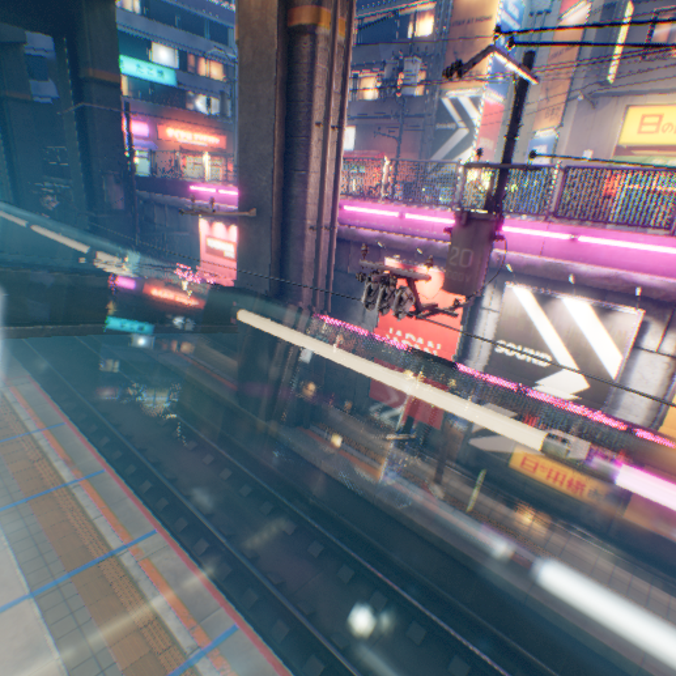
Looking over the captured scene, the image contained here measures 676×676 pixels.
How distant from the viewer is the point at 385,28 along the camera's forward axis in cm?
2731

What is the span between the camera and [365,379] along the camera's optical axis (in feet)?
46.2

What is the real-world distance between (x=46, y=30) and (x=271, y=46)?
1446cm

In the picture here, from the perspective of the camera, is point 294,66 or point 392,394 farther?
point 392,394

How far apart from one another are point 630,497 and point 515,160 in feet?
73.9

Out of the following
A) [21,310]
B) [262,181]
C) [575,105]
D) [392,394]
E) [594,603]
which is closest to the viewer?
[21,310]

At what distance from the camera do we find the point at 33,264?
7.09 ft

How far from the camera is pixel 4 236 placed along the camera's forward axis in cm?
4302

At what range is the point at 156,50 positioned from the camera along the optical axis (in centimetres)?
3729

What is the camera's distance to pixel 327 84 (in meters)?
10.5

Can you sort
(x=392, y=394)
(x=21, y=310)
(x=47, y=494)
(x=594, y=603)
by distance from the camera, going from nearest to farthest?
(x=21, y=310) < (x=594, y=603) < (x=47, y=494) < (x=392, y=394)

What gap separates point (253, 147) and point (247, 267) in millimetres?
3295

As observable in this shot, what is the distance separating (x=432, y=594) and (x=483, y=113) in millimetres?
23566

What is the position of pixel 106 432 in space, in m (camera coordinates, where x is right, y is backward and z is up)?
(-8.11, -14.55, -3.34)

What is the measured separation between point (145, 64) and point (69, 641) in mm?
42239

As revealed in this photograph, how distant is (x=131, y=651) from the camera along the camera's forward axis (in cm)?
665

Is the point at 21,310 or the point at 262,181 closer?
the point at 21,310

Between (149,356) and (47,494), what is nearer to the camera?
(47,494)

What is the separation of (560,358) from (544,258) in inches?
94.8

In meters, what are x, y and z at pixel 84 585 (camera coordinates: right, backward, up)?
(-4.79, -7.70, -4.69)

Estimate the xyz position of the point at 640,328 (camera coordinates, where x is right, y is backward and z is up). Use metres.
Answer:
(6.24, -8.63, 0.16)

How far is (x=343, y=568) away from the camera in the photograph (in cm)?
985

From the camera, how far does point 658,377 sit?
8593 mm
